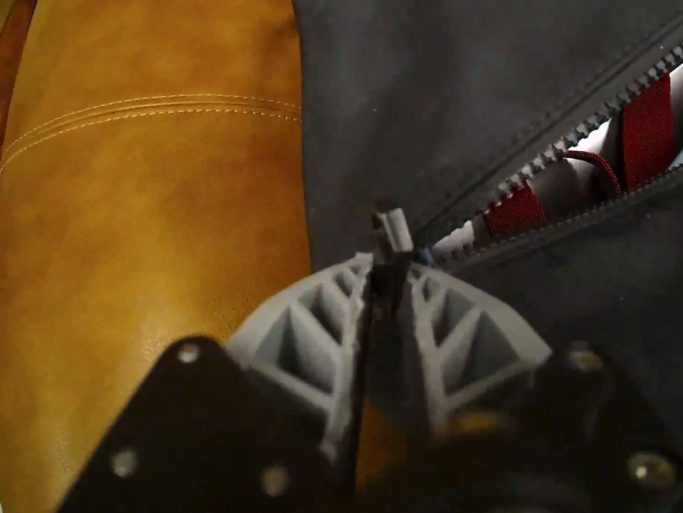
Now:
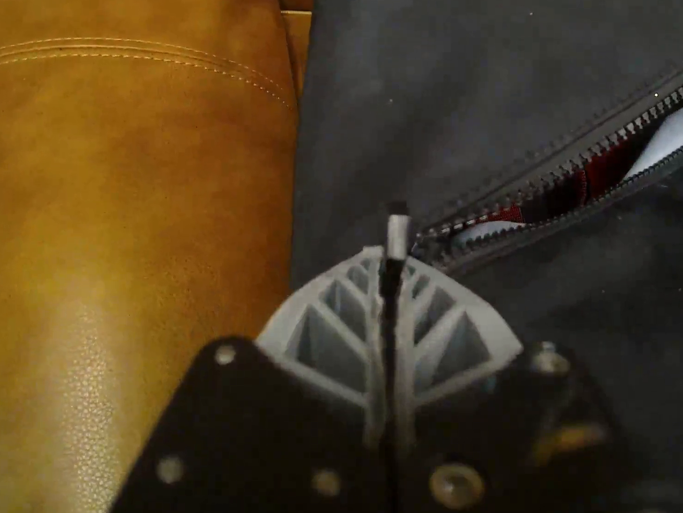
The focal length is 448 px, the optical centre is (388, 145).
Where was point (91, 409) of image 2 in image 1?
hidden
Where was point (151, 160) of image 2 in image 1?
[199, 208]
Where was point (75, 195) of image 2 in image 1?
[135, 248]
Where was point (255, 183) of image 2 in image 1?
[298, 218]
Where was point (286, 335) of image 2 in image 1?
on the gripper
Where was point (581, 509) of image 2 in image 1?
on the gripper
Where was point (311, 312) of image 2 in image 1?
on the gripper
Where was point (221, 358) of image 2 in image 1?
on the gripper
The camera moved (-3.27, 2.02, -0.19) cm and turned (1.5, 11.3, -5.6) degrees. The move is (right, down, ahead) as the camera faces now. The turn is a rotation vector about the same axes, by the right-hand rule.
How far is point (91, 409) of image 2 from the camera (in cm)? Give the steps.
In image 1: hidden, so can't triangulate
Depth by eye ≈ 15.1 cm
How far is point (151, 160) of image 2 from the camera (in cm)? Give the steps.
In image 1: (199, 208)
Lens distortion: too large to triangulate
Depth by eye ≈ 21.2 cm
